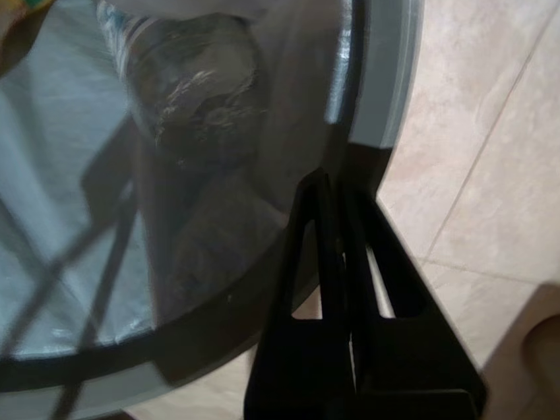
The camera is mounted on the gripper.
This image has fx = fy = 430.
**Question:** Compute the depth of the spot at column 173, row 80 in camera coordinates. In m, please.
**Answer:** 0.166

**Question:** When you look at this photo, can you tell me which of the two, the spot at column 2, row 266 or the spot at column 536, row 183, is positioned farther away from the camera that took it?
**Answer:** spot at column 536, row 183

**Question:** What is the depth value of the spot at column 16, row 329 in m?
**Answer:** 0.163

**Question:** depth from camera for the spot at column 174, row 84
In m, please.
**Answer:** 0.165

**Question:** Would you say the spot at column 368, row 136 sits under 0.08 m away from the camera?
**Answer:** No.

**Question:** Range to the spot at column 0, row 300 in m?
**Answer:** 0.165

